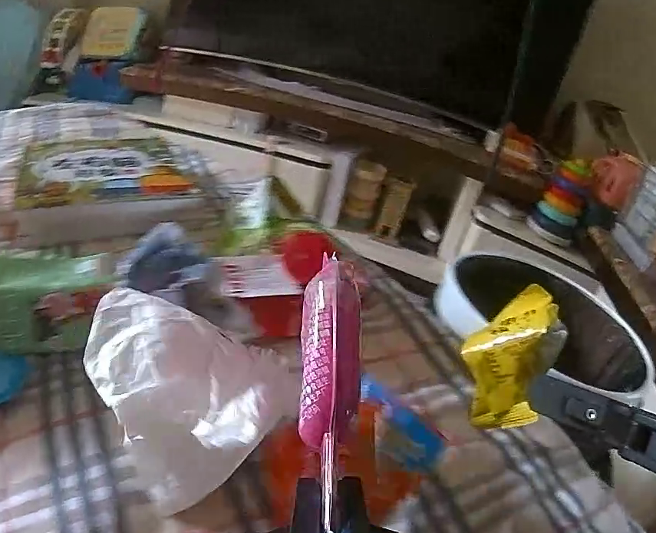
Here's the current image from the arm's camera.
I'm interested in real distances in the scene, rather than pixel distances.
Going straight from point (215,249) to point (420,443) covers 9.0 in.
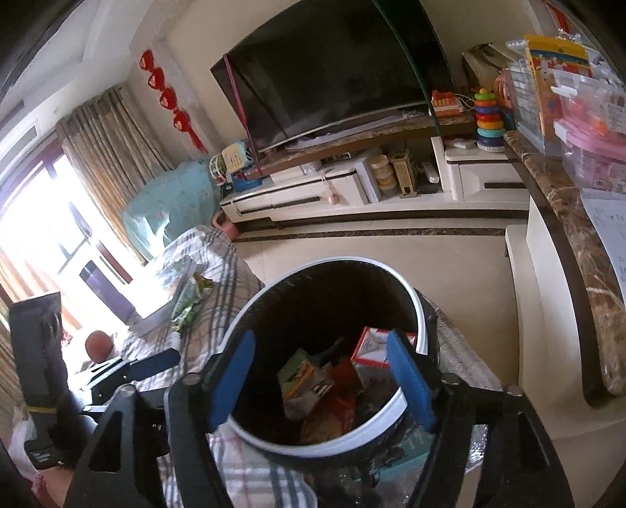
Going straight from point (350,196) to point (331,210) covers 5.7 in.
